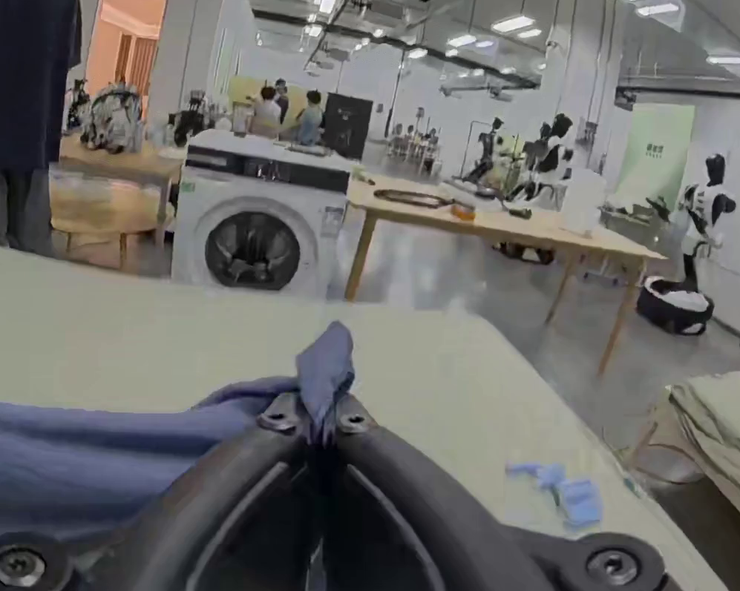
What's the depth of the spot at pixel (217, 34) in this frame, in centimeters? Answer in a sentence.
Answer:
Measured from the camera, the spot at pixel (217, 34) is 504.2 centimeters away.
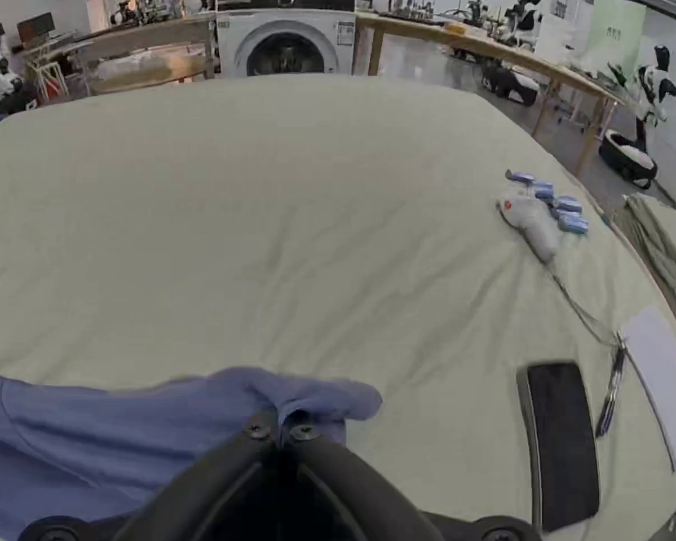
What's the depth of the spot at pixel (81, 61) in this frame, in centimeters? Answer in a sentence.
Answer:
Measured from the camera, the spot at pixel (81, 61) is 109.1 centimeters away.
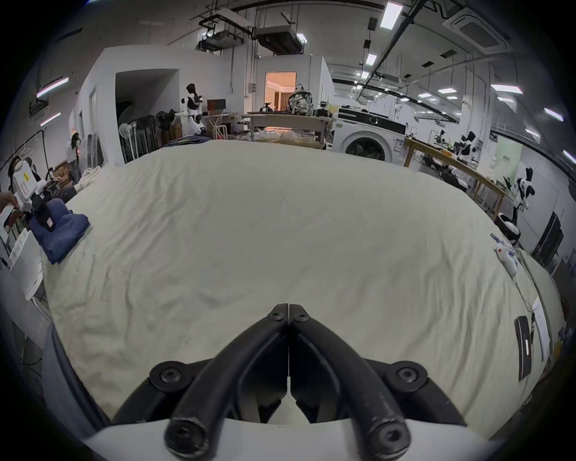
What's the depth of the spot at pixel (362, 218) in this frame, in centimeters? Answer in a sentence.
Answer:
Measured from the camera, the spot at pixel (362, 218) is 33.5 centimeters away.
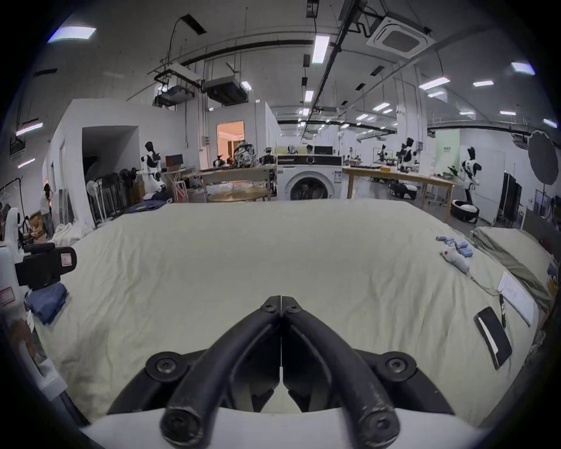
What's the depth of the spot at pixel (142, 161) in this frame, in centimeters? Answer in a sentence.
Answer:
Measured from the camera, the spot at pixel (142, 161) is 262.1 centimeters away.
